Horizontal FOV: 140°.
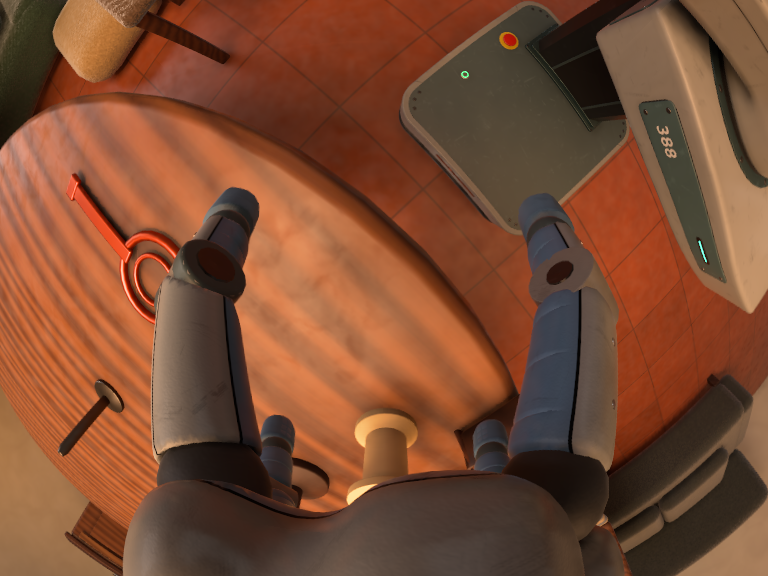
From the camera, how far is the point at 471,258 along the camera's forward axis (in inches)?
39.55

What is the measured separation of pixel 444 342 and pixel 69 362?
548 mm

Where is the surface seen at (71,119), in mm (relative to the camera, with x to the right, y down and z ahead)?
(-332, -179, 179)

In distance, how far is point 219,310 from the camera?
0.215ft

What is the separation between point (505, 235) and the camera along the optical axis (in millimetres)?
971

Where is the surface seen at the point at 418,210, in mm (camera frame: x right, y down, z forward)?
(106, -239, 948)

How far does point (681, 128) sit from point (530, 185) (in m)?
0.583

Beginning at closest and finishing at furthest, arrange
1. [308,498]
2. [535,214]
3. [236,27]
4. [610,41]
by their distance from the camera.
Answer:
1. [535,214]
2. [610,41]
3. [308,498]
4. [236,27]

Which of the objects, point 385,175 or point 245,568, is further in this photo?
point 385,175

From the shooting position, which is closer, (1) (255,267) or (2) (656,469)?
(1) (255,267)

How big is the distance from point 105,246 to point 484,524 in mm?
372

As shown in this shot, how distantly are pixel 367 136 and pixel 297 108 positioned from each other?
237 millimetres

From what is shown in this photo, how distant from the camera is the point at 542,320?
0.068 meters

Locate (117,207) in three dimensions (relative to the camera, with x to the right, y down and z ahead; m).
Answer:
(-0.257, -0.078, 0.220)

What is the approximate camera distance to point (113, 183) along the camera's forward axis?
0.211 m

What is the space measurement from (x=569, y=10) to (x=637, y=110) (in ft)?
3.431

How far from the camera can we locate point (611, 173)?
86.6 centimetres

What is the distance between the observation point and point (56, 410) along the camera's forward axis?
0.369 m

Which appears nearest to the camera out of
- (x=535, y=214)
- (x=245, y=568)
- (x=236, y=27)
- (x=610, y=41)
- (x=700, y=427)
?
(x=245, y=568)

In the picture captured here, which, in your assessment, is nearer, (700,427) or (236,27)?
(236,27)

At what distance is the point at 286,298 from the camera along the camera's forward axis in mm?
253

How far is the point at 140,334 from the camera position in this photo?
0.274 metres

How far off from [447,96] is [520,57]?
0.217 metres
